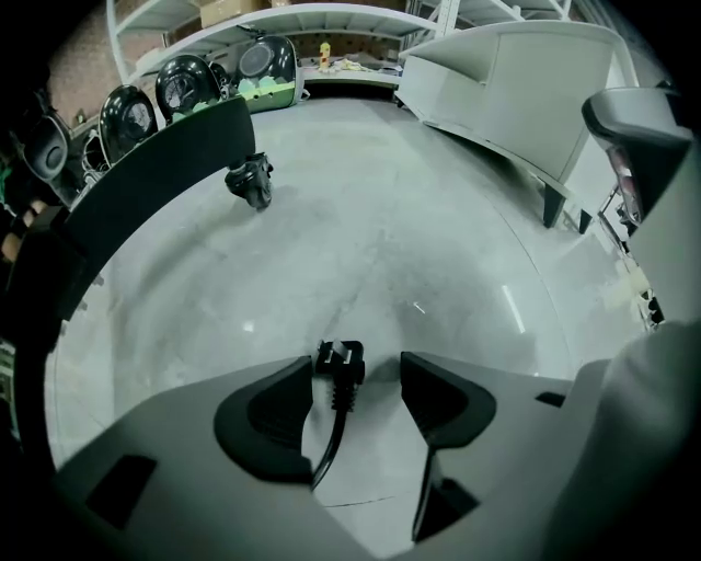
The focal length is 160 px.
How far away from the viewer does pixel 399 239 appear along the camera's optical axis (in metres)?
0.164

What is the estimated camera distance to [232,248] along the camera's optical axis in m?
0.147

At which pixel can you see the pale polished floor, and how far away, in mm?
[383,241], 160 mm

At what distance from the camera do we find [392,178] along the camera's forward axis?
0.738ft

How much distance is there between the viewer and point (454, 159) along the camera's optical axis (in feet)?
1.010

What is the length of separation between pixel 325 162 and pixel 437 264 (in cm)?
23.2

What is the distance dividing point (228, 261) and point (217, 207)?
4.20 inches

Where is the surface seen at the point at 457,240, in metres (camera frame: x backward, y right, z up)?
(-0.171, 0.121, 0.042)

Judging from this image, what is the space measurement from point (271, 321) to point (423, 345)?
116 mm

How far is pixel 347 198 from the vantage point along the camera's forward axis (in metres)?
0.191

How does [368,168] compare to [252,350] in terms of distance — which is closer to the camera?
[252,350]

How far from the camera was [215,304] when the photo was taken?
0.118 meters

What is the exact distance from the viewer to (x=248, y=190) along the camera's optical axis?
138 millimetres

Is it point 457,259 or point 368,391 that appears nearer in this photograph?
point 368,391

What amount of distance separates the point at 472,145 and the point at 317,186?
25.53 inches

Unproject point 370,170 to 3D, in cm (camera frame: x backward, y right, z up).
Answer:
(-23.2, 2.9, 16.7)

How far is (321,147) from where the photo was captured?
0.899 ft

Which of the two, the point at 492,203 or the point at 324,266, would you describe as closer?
the point at 324,266
